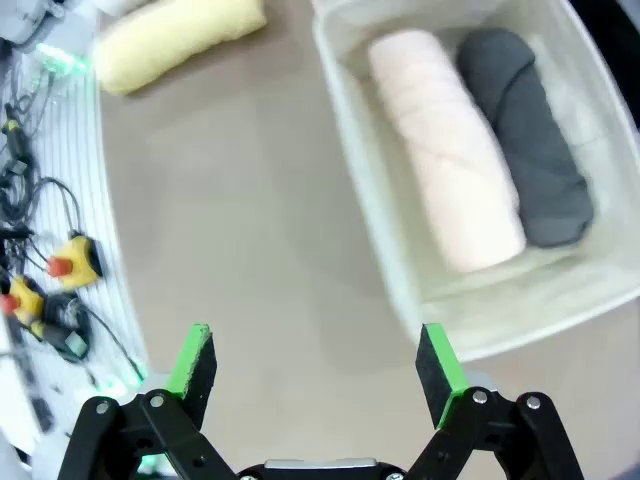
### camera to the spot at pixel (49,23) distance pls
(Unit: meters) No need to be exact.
Depth: 0.48m.

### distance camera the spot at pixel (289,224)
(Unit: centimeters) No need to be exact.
Maybe 37cm.

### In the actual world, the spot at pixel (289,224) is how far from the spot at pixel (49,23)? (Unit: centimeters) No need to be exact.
69cm

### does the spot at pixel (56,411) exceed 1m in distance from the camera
No.

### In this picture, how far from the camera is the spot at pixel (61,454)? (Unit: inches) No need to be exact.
The spot at pixel (61,454) sits about 14in away.

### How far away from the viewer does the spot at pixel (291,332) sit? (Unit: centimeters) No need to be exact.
37cm, roughly.

